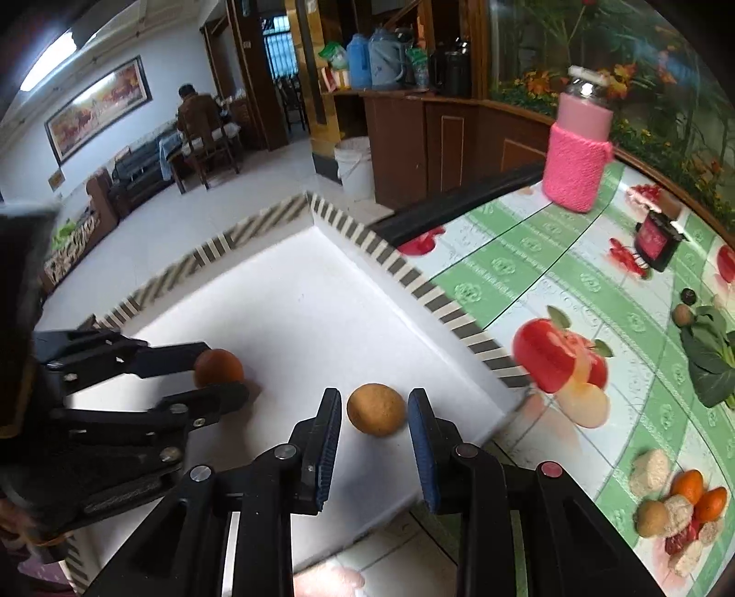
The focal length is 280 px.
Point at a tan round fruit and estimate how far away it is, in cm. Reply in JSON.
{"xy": [376, 409], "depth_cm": 12.8}
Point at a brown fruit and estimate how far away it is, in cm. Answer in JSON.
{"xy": [218, 365], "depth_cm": 14.3}
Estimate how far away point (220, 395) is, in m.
0.127
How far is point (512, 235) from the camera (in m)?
0.242
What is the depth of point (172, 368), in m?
0.140
